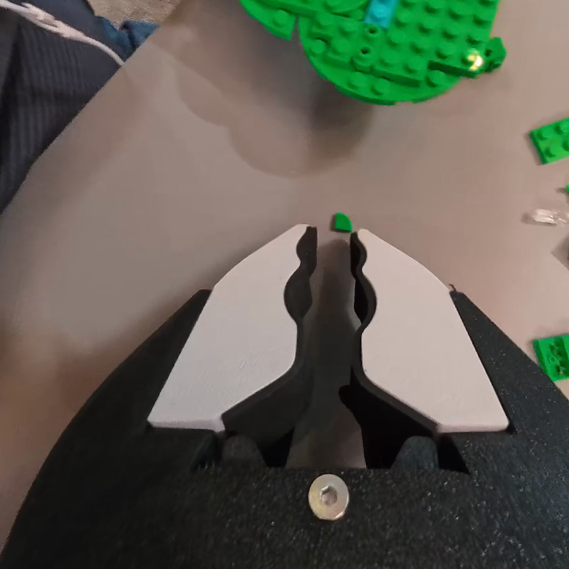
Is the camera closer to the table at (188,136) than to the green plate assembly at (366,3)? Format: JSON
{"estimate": false}

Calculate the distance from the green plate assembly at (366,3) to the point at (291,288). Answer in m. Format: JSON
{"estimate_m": 0.099}

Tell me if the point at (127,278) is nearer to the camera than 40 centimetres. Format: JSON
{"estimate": true}

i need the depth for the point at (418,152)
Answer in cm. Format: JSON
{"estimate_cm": 14.5}

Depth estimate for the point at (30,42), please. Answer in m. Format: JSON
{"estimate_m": 0.173}

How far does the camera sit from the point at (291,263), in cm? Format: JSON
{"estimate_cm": 10.4}

